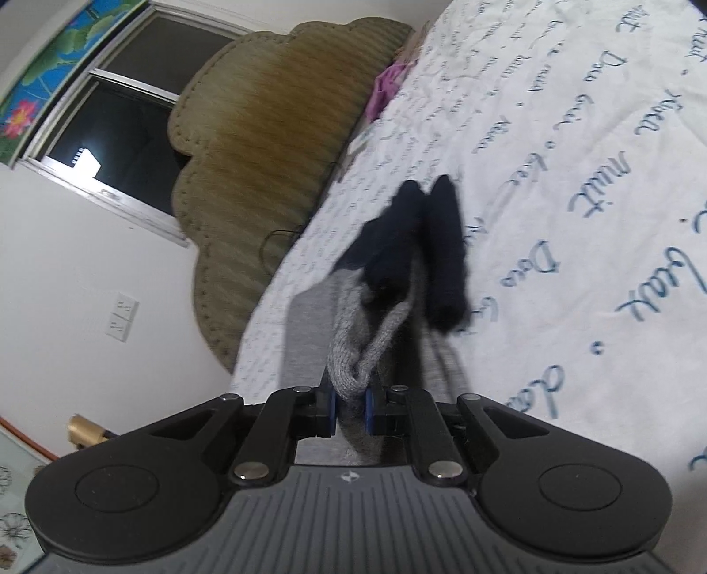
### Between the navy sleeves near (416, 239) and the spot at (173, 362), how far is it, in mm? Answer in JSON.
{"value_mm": 1177}

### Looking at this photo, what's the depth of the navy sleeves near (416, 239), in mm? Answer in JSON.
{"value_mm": 210}

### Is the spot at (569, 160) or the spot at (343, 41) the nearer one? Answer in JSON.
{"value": "spot at (569, 160)"}

